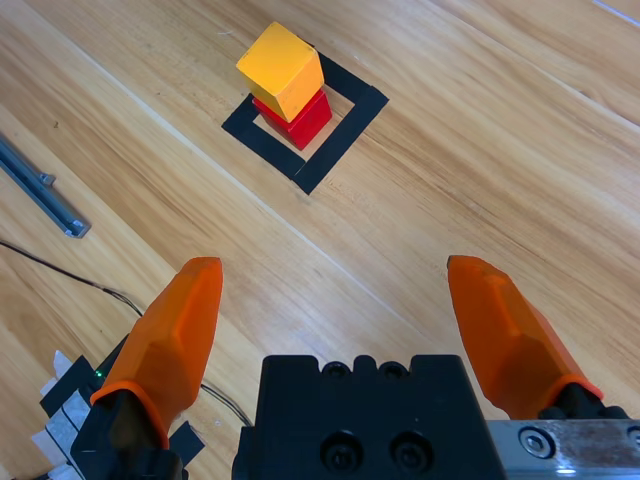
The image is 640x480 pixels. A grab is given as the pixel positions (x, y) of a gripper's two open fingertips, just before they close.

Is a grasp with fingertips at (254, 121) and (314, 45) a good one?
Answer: Yes

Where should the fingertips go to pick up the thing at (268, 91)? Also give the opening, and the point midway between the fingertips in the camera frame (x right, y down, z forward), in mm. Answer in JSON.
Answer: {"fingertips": [[240, 84], [336, 87]], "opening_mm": 72, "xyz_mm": [-23, -116, 280]}

